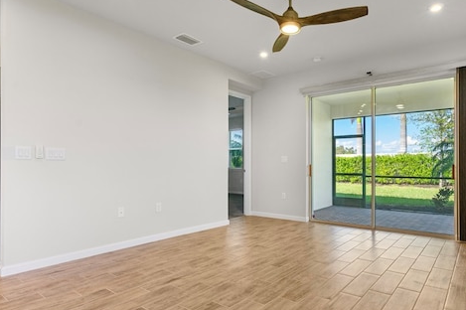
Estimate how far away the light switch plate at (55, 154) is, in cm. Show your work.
Edge pixels: (44, 153), (65, 154)
True size ≈ 22.1 cm
Size in pixels = √((65 − 44)² + (154 − 153)²) = 21 px
Focal length ≈ 290 px
Distance from the camera = focal length × true size / size in pixels = 290 × 22.1 / 21 = 305.2 cm
